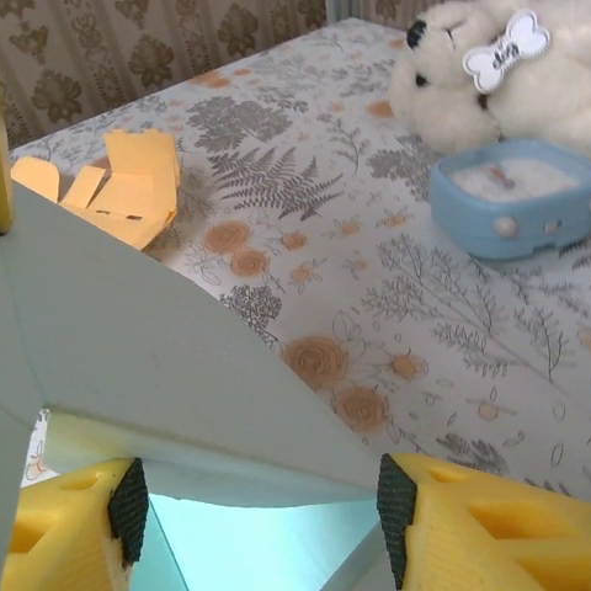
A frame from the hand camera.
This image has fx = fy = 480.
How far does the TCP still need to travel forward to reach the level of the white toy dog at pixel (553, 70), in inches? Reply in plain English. The axial distance from the jaws to the white toy dog at pixel (553, 70) is 11.3 inches.
